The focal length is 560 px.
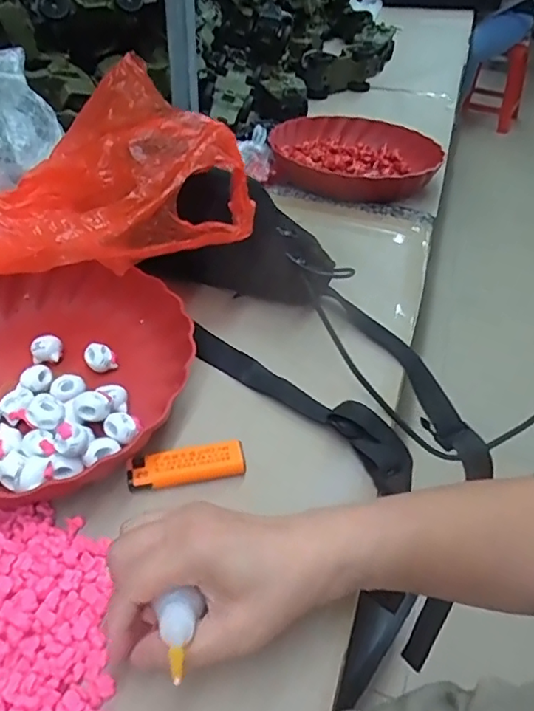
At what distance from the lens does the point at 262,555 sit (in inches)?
11.59

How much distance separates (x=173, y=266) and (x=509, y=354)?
5.720 feet

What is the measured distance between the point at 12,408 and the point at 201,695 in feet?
0.765

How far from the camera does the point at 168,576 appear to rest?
0.934 feet

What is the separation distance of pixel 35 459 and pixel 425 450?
0.294m

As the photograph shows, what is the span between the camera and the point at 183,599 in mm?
287

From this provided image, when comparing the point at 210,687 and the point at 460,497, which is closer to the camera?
the point at 210,687

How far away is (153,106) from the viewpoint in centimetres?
45.1

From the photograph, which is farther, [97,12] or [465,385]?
[465,385]

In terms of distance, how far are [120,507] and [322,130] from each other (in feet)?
2.316

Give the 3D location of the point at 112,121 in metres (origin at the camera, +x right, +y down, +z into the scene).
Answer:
(-0.134, -0.203, 0.465)

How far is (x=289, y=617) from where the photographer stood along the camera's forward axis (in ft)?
0.987

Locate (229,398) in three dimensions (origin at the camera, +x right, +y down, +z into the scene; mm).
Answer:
(-32, 34, 468)

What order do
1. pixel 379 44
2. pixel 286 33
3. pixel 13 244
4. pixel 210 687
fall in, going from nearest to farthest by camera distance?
pixel 210 687 < pixel 13 244 < pixel 286 33 < pixel 379 44

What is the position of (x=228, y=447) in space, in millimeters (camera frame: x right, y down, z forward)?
(-28, 63, 401)

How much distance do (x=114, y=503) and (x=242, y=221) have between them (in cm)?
24.9

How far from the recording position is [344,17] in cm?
146.1

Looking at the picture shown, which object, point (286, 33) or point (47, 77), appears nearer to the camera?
point (47, 77)

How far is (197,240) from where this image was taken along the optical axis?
0.453m

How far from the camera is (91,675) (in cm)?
30.4

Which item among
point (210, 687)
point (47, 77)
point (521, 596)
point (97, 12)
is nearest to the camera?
point (210, 687)

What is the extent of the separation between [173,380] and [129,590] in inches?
7.63

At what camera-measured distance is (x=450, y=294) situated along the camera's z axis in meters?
1.991
